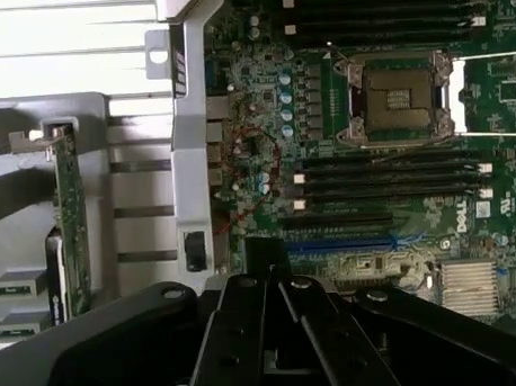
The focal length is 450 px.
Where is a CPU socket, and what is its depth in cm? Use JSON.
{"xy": [396, 88], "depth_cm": 35.5}
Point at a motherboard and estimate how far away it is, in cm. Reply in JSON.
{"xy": [389, 125], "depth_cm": 35.5}
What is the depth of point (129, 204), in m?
0.38
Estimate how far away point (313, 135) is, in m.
0.35
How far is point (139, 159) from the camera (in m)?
0.38
